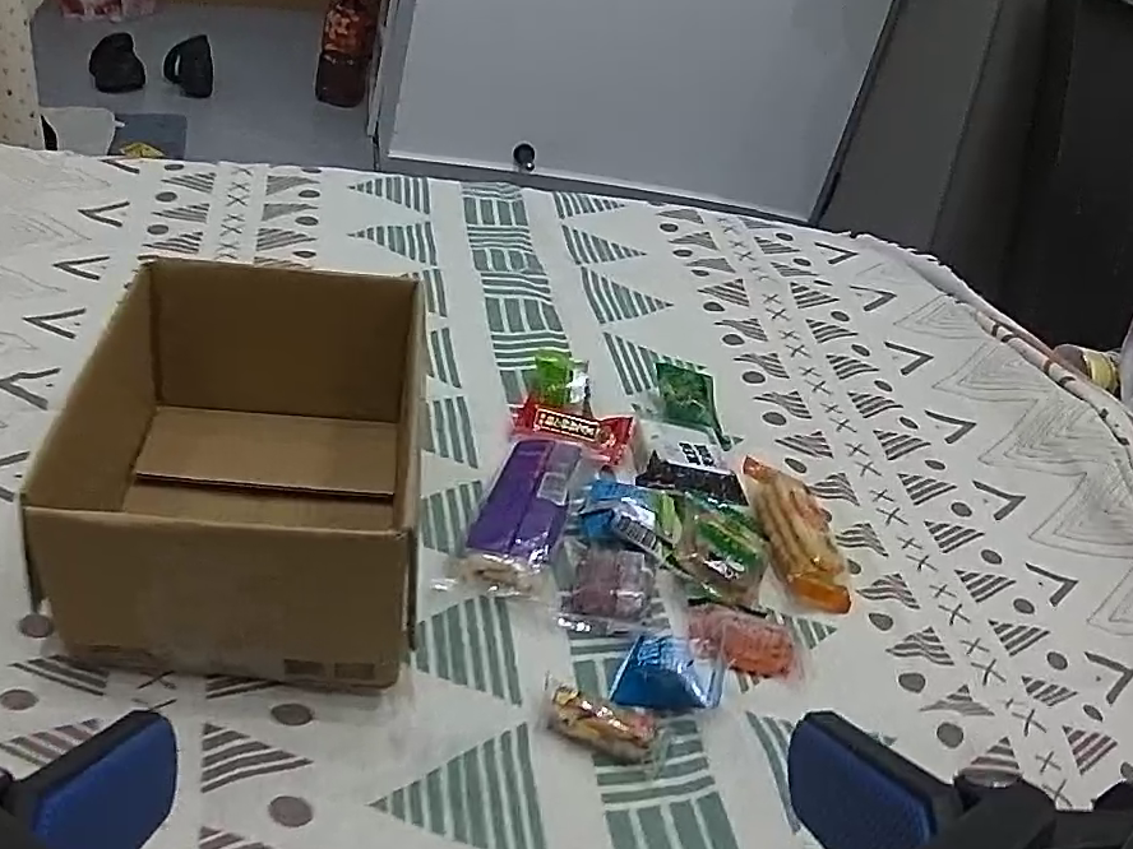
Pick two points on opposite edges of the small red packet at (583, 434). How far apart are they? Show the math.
Physical size ≈ 7.0 cm
Edges: (513, 419), (629, 444)
Size in the image = √((629 - 513)² + (444 - 419)²) = 119 px
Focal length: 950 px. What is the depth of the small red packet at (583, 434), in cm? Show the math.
Depth = focal length × physical size / size in the image = 950 × 7.0 / 119 = 55.9 cm
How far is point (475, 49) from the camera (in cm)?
158.4
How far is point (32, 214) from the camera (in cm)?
67.5
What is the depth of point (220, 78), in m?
2.042
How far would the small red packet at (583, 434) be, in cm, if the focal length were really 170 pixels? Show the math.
Depth = focal length × physical size / size in the image = 170 × 7.0 / 119 = 10.0 cm
